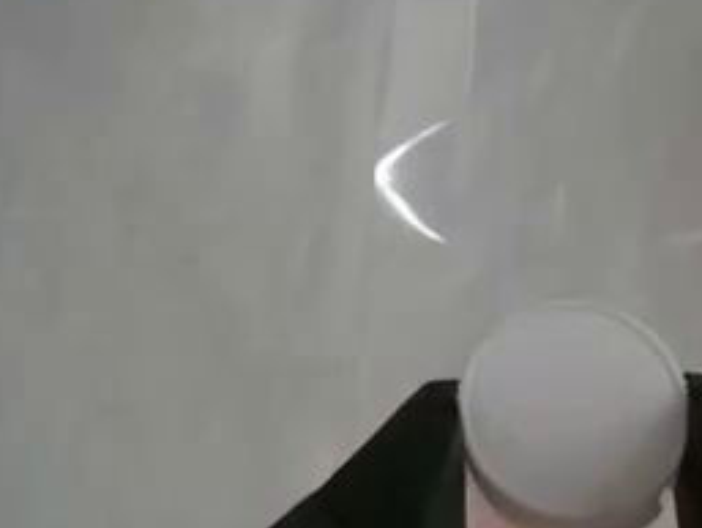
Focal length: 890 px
Q: how far between the pinkish white-capped medicine bottle at x=569, y=430 and the point at x=236, y=504
Use mm.
A: Approximately 105 mm.
Q: Depth to the point at x=591, y=471, please. Use mm.
A: Depth: 91 mm.
Q: distance from camera to the pinkish white-capped medicine bottle at x=569, y=430? Use mm.
A: Roughly 94 mm.
Q: Checking: how far is the point at x=547, y=354 from my camera right now? Use mm.
A: The depth is 99 mm.
